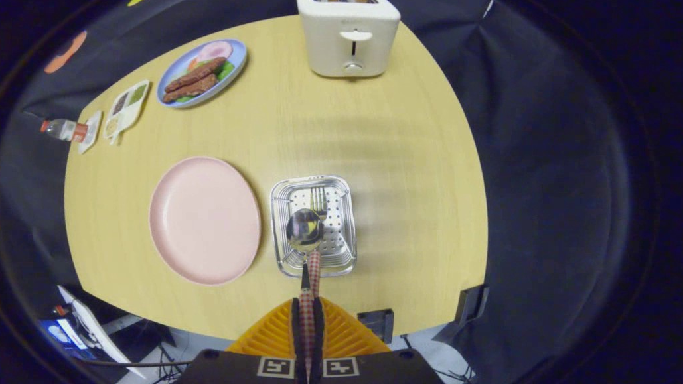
camera to the metal fork at (318, 201) distance pls
[inches]
Answer:
11.5 inches.
need distance pixel (362, 158) to pixel (382, 308)
[inches]
Answer:
Somewhere around 10.6 inches.
What is the true 3D distance from the light wooden table at (402, 164) to the round pink plate at (204, 219) (inches)?
Answer:
~12.5 inches
Quick one: depth of the round pink plate at (204, 219) (inches)?
Answer:
Roughly 10.9 inches from the viewpoint.
Please give distance of the metal fork at (318, 201) from pixel (421, 284). [inches]
Answer:
The distance is about 8.8 inches.
Camera-to-light wooden table at (402, 164) range (inches)?
Answer:
I'd estimate 12.3 inches.
